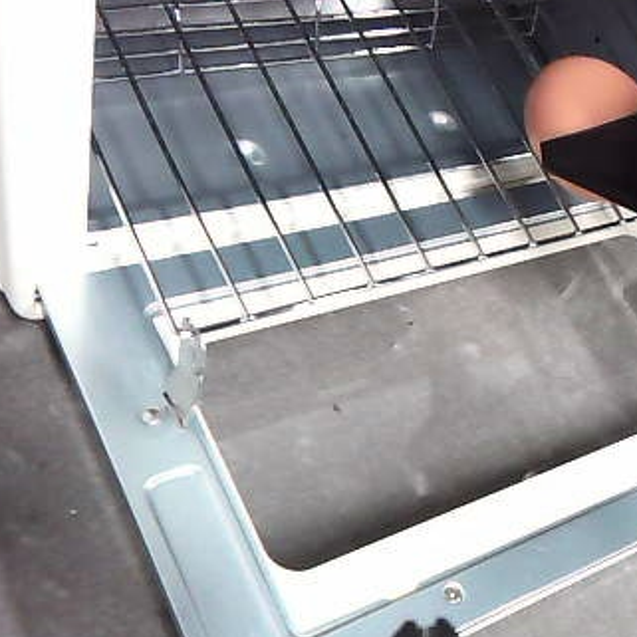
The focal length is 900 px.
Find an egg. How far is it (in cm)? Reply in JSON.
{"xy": [578, 94], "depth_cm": 35.0}
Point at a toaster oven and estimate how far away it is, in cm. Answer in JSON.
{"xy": [397, 378], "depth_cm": 38.7}
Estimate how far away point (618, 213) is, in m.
0.44
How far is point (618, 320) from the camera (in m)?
0.45
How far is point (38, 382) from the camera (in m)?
0.33
